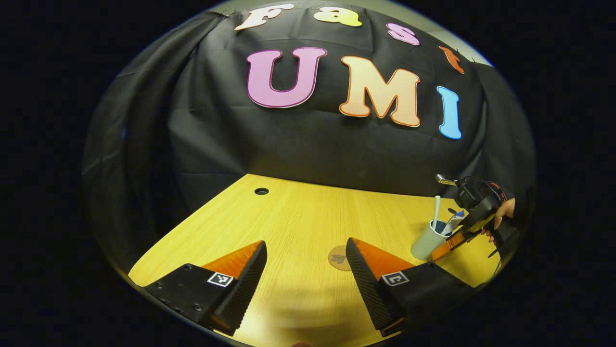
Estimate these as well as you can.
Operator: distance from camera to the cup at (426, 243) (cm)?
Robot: 24.4 centimeters, roughly.
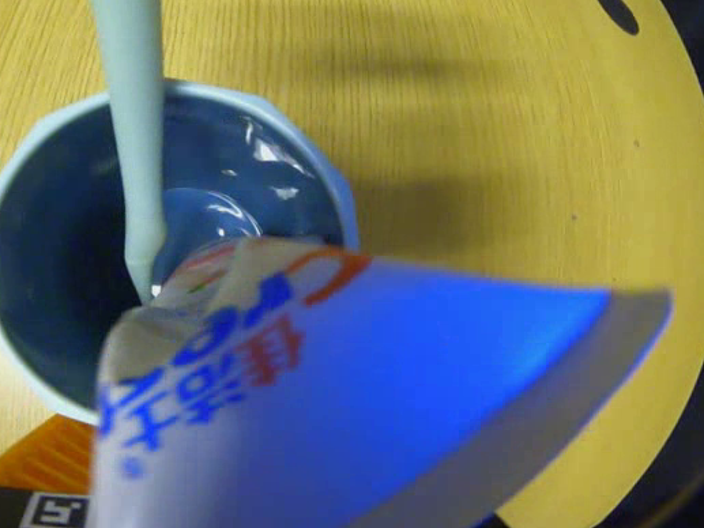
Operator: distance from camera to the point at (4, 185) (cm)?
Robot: 6.5 centimeters, roughly.
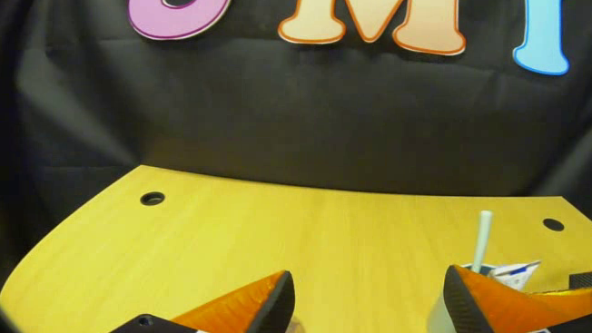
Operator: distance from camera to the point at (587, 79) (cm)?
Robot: 39.8 centimeters, roughly.
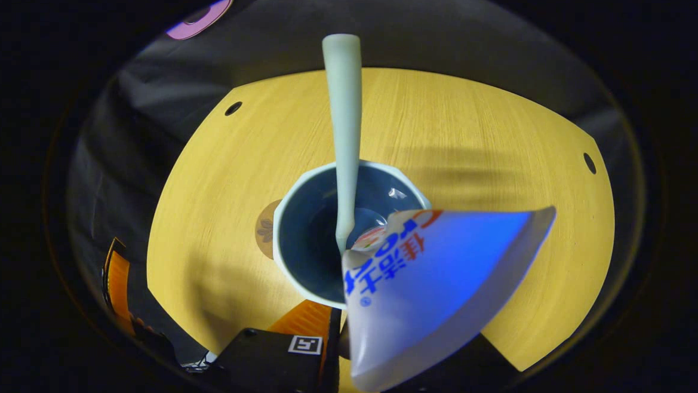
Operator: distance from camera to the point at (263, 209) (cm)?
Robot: 23.4 centimeters, roughly.
